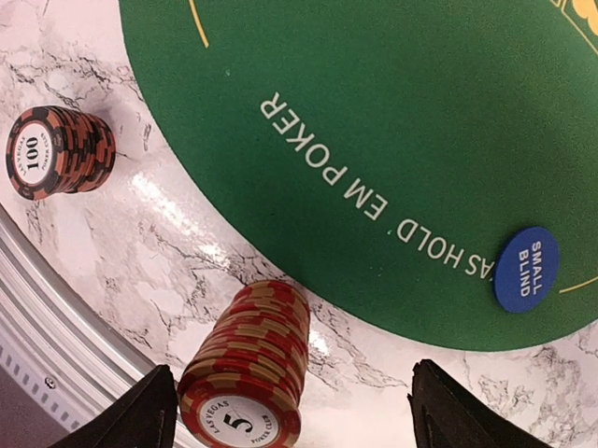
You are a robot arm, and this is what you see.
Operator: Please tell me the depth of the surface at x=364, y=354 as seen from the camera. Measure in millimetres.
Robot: 156 mm.
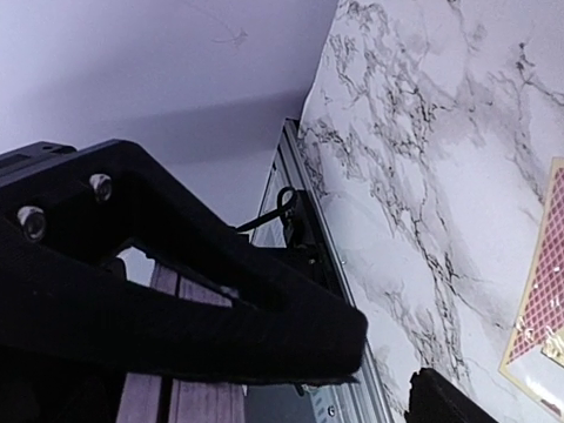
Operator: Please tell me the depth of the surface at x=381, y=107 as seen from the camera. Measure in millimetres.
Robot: 291 mm.
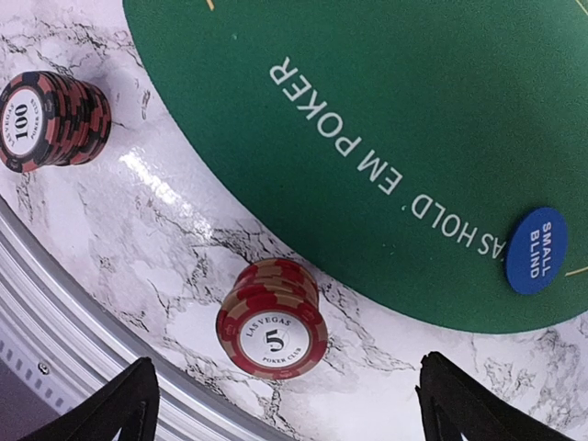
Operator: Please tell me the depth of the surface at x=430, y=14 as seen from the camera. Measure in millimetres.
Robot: 110 mm.
